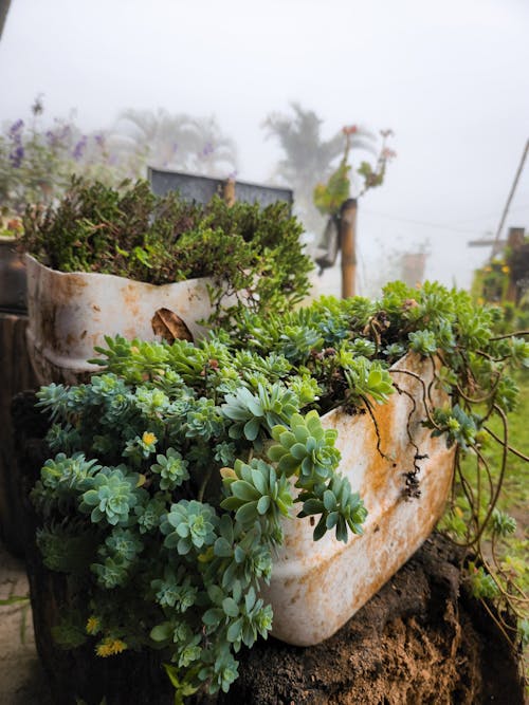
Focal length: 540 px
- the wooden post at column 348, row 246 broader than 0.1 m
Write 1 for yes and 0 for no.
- 0
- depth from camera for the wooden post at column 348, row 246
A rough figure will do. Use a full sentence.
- Seen from the camera, the wooden post at column 348, row 246 lies at a depth of 2.1 m.
